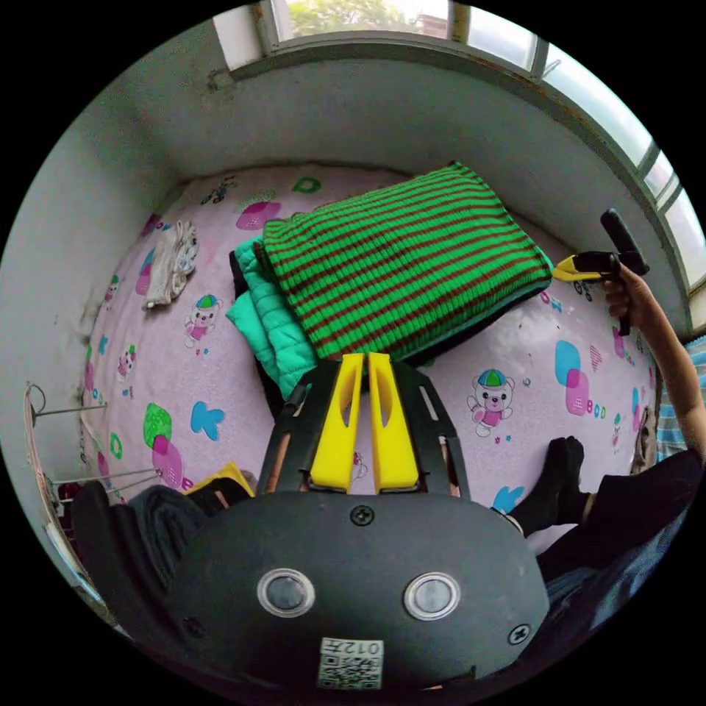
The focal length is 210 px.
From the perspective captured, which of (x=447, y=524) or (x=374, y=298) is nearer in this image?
(x=447, y=524)

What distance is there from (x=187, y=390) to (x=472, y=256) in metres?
0.496

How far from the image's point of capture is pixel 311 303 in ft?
0.620

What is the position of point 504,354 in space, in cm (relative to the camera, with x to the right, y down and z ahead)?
(27.3, -0.8, 31.9)

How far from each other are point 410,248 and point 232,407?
0.351 m

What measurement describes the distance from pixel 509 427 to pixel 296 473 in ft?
1.262

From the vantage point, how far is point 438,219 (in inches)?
7.77

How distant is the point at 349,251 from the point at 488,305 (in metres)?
0.154

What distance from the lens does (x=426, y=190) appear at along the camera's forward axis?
8.24 inches

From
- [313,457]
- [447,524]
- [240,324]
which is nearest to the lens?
[447,524]

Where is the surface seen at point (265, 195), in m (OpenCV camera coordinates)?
(-0.232, -0.424, 0.410)

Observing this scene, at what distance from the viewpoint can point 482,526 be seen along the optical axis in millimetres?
40

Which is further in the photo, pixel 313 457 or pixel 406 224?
pixel 406 224

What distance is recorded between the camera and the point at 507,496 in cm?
27.3

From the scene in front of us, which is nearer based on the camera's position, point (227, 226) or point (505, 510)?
point (505, 510)

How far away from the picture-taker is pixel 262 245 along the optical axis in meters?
0.202

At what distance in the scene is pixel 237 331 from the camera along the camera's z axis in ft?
1.107

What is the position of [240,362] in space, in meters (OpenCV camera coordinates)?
(-0.196, 0.006, 0.326)

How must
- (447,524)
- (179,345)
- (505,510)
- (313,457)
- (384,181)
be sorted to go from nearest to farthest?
(447,524)
(313,457)
(505,510)
(179,345)
(384,181)

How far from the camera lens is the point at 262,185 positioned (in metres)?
0.422

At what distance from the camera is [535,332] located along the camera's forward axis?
0.325 m

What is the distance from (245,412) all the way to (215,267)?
32.2cm

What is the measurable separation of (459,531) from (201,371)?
423mm
